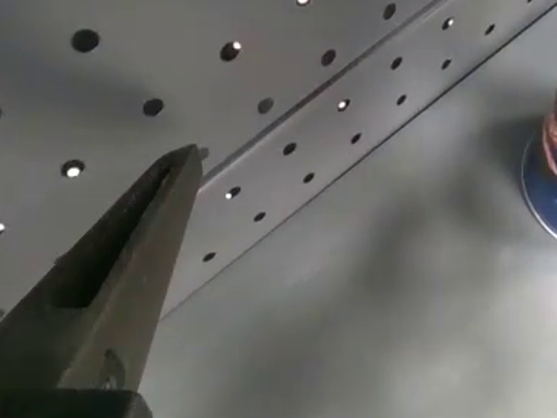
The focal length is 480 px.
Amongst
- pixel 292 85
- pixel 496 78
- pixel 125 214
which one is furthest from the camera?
pixel 496 78

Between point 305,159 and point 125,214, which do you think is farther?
point 305,159

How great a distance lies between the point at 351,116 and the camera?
0.576 feet

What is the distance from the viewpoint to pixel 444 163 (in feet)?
0.620

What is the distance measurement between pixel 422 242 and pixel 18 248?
0.131 metres

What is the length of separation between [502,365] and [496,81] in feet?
0.390

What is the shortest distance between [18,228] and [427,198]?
0.136 meters

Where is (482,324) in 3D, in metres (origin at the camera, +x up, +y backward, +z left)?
(-0.042, -0.163, -0.073)

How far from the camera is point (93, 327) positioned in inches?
3.21

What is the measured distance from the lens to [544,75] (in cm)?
19.2

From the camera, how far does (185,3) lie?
0.111 m

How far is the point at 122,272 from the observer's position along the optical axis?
9.1 cm

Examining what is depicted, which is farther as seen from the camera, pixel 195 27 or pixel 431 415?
pixel 431 415

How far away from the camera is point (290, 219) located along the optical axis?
0.198 m

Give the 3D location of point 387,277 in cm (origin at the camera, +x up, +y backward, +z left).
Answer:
(-2.6, -17.9, -4.2)

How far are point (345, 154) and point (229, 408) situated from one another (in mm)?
104

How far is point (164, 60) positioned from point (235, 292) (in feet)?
0.331

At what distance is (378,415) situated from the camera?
0.533ft

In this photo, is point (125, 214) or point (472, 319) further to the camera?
point (472, 319)

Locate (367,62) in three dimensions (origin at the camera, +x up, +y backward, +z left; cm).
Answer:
(5.0, -15.9, -3.0)

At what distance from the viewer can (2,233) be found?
0.131 metres

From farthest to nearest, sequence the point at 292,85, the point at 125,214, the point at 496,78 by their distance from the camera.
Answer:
1. the point at 496,78
2. the point at 292,85
3. the point at 125,214

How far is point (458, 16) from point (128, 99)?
12.1 cm
